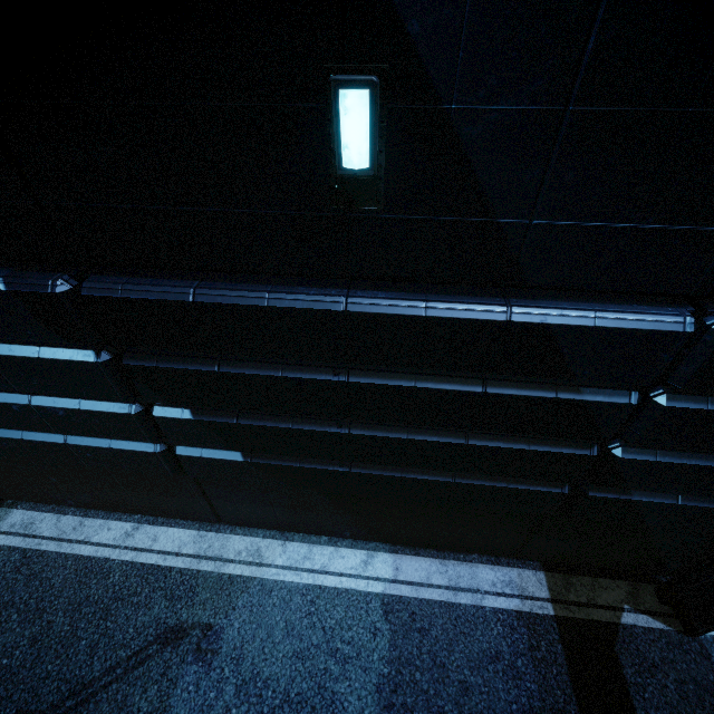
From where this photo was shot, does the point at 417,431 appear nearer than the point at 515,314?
No

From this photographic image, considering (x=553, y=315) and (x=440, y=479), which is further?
(x=440, y=479)

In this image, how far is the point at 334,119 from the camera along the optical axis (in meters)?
2.44

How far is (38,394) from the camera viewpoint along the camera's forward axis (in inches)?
198

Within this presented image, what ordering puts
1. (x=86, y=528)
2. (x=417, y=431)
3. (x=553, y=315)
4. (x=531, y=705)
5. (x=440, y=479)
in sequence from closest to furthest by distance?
(x=553, y=315)
(x=417, y=431)
(x=440, y=479)
(x=531, y=705)
(x=86, y=528)

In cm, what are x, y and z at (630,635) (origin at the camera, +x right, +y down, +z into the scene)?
(476, 484, 620)

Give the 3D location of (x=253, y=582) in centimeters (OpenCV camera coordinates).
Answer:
(-197, 432, 682)

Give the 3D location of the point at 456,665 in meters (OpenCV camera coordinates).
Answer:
(1.65, 5.11, 5.91)

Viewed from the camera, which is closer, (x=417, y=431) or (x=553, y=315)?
(x=553, y=315)

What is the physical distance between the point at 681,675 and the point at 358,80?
9.39 meters

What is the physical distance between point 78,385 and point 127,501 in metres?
3.96

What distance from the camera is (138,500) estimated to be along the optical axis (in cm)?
724

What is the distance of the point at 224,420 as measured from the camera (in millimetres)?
4758

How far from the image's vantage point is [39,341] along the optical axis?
4379mm

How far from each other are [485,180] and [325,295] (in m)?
1.64

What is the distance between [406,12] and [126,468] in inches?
269

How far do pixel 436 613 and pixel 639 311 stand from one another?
240 inches

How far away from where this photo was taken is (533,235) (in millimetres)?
2926

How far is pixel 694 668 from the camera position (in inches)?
231

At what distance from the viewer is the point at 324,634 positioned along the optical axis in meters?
6.23

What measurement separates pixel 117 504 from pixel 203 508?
2.00 meters

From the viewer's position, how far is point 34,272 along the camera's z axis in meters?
3.74

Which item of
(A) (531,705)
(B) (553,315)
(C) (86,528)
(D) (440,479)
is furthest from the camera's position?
(C) (86,528)
